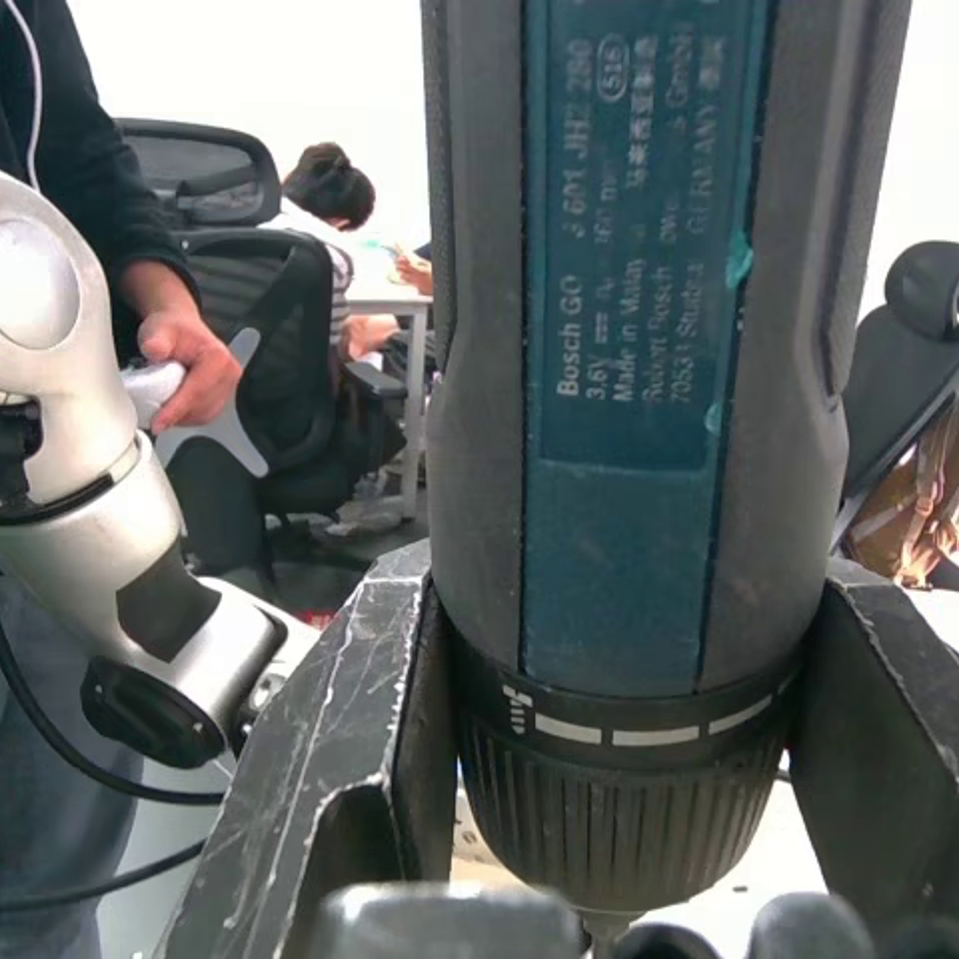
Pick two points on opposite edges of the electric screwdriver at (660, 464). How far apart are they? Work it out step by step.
True span: about 3.6 cm
Opposite edges: (428, 464), (844, 464)
Apparent span = 844 - 428 = 416 px
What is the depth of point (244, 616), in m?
0.338
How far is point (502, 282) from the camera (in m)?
0.060
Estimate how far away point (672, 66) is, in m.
0.054
